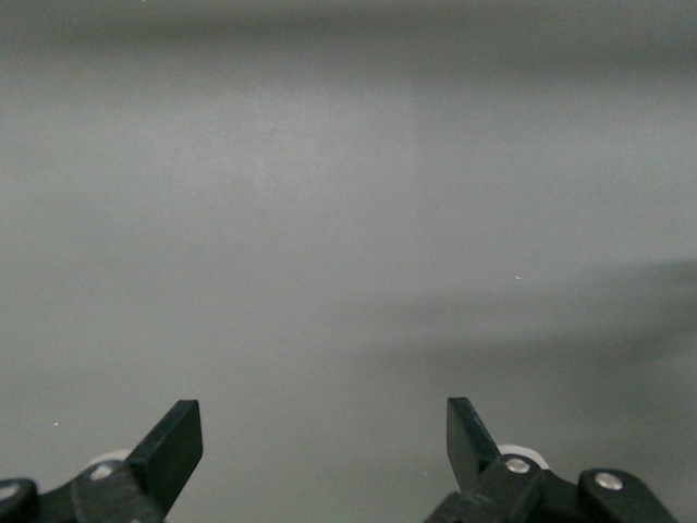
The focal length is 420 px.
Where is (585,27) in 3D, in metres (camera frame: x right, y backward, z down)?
(0.301, -0.539, -0.307)

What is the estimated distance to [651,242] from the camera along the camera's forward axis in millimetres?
579

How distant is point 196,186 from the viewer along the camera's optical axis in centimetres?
58.4

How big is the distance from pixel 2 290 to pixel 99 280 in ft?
0.483

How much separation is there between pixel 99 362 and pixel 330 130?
48.2 cm

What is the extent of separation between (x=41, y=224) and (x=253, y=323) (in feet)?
1.089

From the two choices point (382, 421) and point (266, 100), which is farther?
point (382, 421)

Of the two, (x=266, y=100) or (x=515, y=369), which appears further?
(x=515, y=369)

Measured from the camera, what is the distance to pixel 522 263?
23.13 inches

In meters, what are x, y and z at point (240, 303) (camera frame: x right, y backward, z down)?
(-0.161, -0.607, 0.054)

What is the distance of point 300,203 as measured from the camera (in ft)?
1.914

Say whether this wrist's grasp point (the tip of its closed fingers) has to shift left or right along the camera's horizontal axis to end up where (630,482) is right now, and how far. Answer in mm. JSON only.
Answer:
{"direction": "right", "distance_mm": 74}

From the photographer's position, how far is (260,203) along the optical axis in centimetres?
58.5

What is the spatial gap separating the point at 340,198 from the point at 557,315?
0.348m

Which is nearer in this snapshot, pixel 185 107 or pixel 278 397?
pixel 185 107

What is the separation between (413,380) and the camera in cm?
61.8

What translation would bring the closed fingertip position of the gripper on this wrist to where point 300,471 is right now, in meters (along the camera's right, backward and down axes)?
(-0.069, -0.481, 0.253)

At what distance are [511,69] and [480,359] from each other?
15.67 inches

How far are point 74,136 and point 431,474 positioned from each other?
71.1 cm

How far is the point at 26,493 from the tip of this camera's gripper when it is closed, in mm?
93

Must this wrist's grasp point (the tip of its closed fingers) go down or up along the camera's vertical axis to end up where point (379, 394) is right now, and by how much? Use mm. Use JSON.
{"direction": "down", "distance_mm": 128}

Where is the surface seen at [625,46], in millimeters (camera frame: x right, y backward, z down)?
(354, -541, -284)

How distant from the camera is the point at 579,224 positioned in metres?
0.578

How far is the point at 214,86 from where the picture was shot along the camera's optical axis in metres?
0.563

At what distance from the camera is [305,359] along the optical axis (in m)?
0.618
